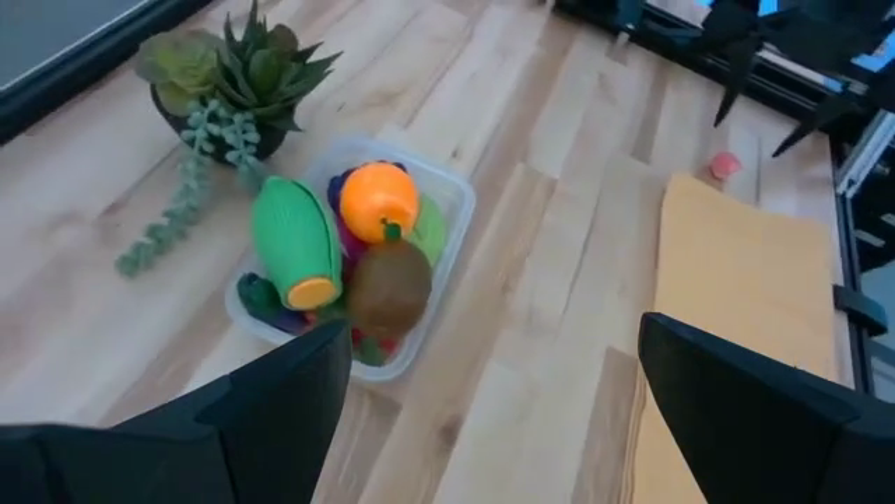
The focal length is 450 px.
Sweeping a ruler's edge bottom-to-top across the picture, which object does it meet first, the orange toy fruit at <381, 196> or the leafy green plant at <175, 55>?
the orange toy fruit

Project the centers of the leafy green plant at <175, 55> and the orange toy fruit at <381, 196> onto the image's horizontal axis. Which end of the resulting interval, right or left, comes from the orange toy fruit at <381, 196>?
right

If a spotlight sweeping sideways lit the leafy green plant at <175, 55> first and then the orange toy fruit at <381, 196>, which way was it moving, left or right?
right

Rotating the picture 90 degrees counterclockwise, which would sit farther right, the leafy green plant at <175, 55> or the orange toy fruit at <381, 196>?
the orange toy fruit

